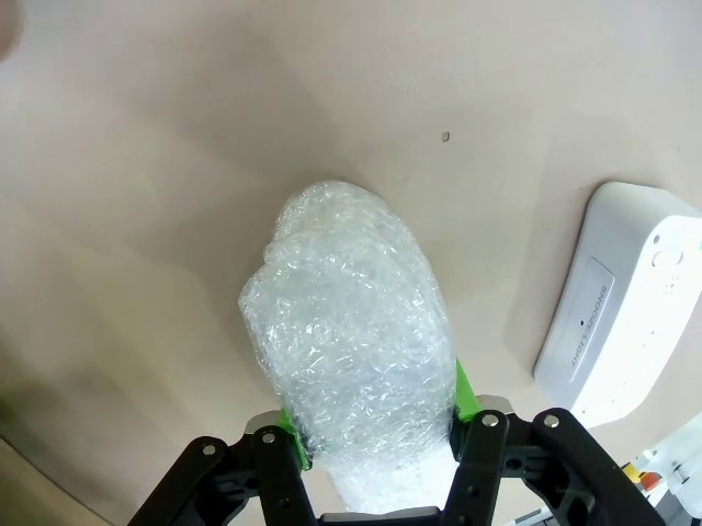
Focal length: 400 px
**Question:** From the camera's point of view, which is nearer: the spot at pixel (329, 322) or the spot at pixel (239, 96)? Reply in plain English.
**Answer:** Comparing the spot at pixel (329, 322) and the spot at pixel (239, 96), the smaller distance from the camera belongs to the spot at pixel (329, 322).

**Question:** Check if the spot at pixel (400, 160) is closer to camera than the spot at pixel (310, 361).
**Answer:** No.

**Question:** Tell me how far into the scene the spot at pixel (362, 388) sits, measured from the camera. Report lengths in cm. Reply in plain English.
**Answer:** Measured from the camera, the spot at pixel (362, 388) is 10.9 cm away.

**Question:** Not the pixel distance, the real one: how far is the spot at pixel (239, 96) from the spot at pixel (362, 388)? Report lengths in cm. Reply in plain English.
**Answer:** Measured point to point, the spot at pixel (239, 96) and the spot at pixel (362, 388) are 11.1 cm apart.

